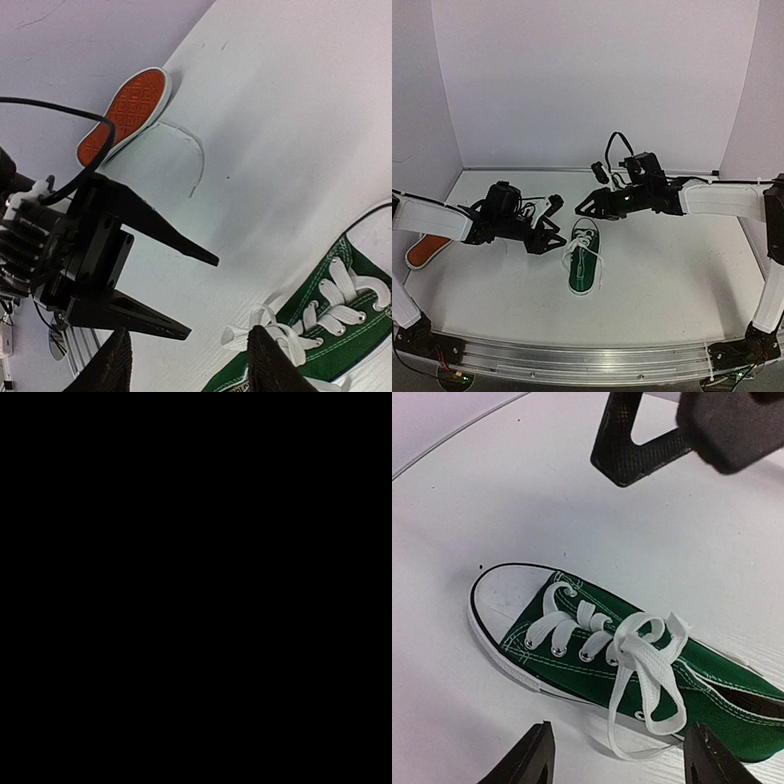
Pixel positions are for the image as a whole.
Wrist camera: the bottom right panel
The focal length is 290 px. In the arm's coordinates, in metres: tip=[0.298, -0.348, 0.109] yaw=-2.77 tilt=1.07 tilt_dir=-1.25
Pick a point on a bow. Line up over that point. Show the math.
Bow: pixel (643, 645)
Where the gripper would land: (609, 751)
Error right in the picture: about 0.011 m
Error up in the picture: about 0.042 m
Picture right, in the arm's axes = (cos(yaw), sin(yaw)) = (cos(-2.77), sin(-2.77)) = (-0.932, -0.363)
Picture up, in the arm's axes = (-sin(yaw), cos(yaw)) = (0.363, -0.932)
Move = error right * picture right + error up * picture up = 0.011 * (-0.932, -0.363) + 0.042 * (0.363, -0.932) = (0.005, -0.043) m
Target = tip + move = (0.298, -0.348) + (0.005, -0.043) = (0.303, -0.391) m
Distance to move = sqrt(0.005^2 + (-0.043)^2) = 0.043 m
Lined up to begin with (within 0.02 m)? 0.043 >= 0.02, so no
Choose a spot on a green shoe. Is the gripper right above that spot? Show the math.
Green shoe: pixel (731, 684)
Where the gripper would land: (609, 751)
Error right in the picture: about 0.071 m
Error up in the picture: about 0.034 m
Picture right, in the arm's axes = (cos(yaw), sin(yaw)) = (cos(-2.77), sin(-2.77)) = (-0.932, -0.363)
Picture up, in the arm's axes = (-sin(yaw), cos(yaw)) = (0.363, -0.932)
Move = error right * picture right + error up * picture up = 0.071 * (-0.932, -0.363) + 0.034 * (0.363, -0.932) = (-0.054, -0.057) m
Target = tip + move = (0.298, -0.348) + (-0.054, -0.057) = (0.244, -0.405) m
Distance to move = sqrt((-0.054)^2 + (-0.057)^2) = 0.079 m
Lined up (within 0.02 m)? 0.079 >= 0.02, so no
